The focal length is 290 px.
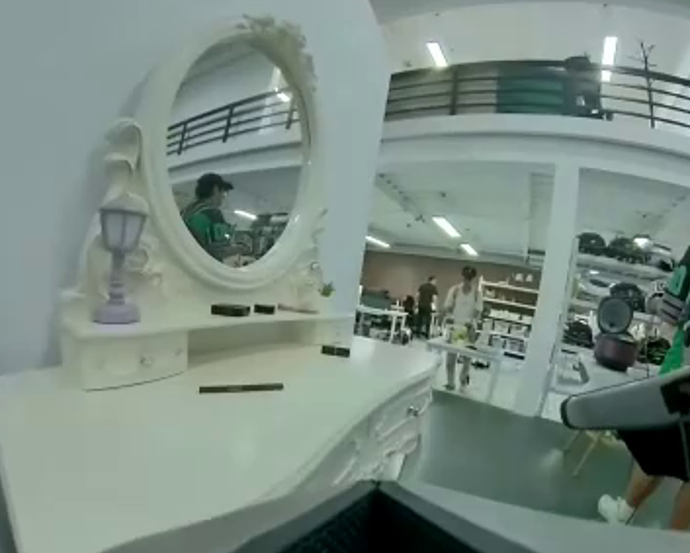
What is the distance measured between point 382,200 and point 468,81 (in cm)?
198.5

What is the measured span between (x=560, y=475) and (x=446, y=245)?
3.530 metres

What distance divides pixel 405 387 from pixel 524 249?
406.1 cm

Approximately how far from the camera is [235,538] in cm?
5.4

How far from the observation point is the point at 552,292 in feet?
7.267

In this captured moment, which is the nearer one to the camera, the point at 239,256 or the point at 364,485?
the point at 364,485

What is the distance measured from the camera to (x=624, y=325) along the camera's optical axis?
4.914 feet

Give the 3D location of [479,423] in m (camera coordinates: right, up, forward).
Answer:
(1.086, -1.155, 2.026)

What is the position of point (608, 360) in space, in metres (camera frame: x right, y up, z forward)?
(1.623, -0.450, 1.368)

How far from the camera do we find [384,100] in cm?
128.5

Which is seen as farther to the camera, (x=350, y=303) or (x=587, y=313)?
(x=587, y=313)

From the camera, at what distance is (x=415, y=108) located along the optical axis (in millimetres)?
3210

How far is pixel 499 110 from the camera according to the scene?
8.881 ft

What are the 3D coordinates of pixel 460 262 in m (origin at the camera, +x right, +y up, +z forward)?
(1.726, 0.241, 4.294)

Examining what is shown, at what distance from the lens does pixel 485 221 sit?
404.1cm

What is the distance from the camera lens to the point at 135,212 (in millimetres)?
386

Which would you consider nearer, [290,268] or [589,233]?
[290,268]

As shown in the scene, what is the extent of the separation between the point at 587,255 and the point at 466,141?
1567 millimetres

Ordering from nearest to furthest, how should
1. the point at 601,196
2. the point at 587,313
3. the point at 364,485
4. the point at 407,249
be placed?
the point at 364,485 → the point at 587,313 → the point at 601,196 → the point at 407,249

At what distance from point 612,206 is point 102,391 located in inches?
162.87

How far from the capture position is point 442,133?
2.841 meters

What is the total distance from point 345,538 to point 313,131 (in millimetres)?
953

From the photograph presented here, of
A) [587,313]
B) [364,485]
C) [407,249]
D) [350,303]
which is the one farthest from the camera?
[407,249]
